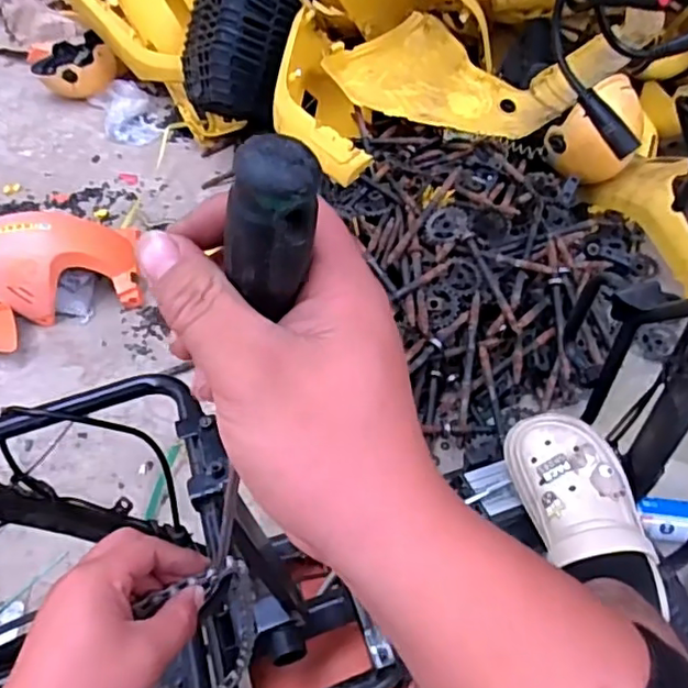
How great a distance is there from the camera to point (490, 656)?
19.4cm

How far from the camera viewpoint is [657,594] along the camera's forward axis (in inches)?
28.22

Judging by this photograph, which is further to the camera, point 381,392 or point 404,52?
point 404,52

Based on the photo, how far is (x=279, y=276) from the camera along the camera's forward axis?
20.3cm

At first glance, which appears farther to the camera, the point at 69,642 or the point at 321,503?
the point at 69,642

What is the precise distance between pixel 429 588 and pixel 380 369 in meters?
0.068

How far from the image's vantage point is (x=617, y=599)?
1.786ft

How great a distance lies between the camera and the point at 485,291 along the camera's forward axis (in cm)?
131.4

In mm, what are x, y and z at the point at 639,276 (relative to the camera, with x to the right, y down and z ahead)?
(711, -163, 1568)

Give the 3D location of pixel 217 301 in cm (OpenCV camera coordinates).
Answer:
(-4.0, -1.3, 20.7)

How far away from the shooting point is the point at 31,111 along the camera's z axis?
233.7 centimetres

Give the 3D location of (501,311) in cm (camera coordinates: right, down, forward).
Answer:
(31.0, -6.4, 128.1)

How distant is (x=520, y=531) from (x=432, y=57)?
132.7 cm

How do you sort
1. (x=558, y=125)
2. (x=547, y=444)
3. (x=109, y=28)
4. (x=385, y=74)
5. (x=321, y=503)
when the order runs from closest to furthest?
(x=321, y=503) < (x=547, y=444) < (x=558, y=125) < (x=385, y=74) < (x=109, y=28)

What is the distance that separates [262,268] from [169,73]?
224.7cm

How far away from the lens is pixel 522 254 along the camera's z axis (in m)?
1.354

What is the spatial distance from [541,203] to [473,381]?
458 mm

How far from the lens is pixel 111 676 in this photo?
34.4 centimetres

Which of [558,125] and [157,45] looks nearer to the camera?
[558,125]

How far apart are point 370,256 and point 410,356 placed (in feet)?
0.832

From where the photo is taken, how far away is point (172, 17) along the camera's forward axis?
7.268 feet

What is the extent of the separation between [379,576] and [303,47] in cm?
175.3

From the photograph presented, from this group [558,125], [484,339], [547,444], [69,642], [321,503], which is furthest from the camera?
[558,125]
